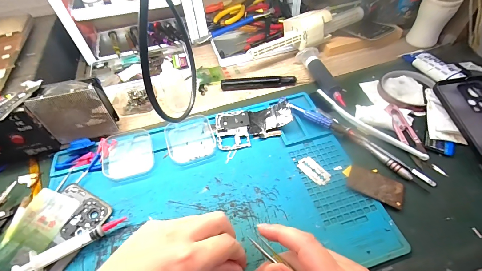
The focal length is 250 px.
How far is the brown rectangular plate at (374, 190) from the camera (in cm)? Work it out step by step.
Edge pixels: (345, 172), (403, 198)
Actual size across the line of sight ~ 7.6 cm
Size in pixels = sqrt((403 - 345)**2 + (198 - 172)**2) = 64 px
Depth = focal length * actual size / size in pixels = 250 * 7.6 / 64 = 29.7 cm
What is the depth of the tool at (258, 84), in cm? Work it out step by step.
Edge pixels: (220, 85), (296, 80)
Actual size across the line of sight ~ 12.8 cm
Size in pixels = sqrt((296 - 220)**2 + (85 - 80)**2) = 76 px
Depth = focal length * actual size / size in pixels = 250 * 12.8 / 76 = 42.1 cm
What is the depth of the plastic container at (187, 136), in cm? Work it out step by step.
Edge pixels: (166, 147), (213, 132)
Actual size across the line of sight ~ 6.8 cm
Size in pixels = sqrt((213 - 166)**2 + (147 - 132)**2) = 49 px
Depth = focal length * actual size / size in pixels = 250 * 6.8 / 49 = 34.7 cm
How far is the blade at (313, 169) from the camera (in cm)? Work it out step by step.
Edge pixels: (300, 159), (327, 183)
Actual size across the line of sight ~ 4.5 cm
Size in pixels = sqrt((327 - 300)**2 + (183 - 159)**2) = 36 px
Depth = focal length * actual size / size in pixels = 250 * 4.5 / 36 = 31.2 cm
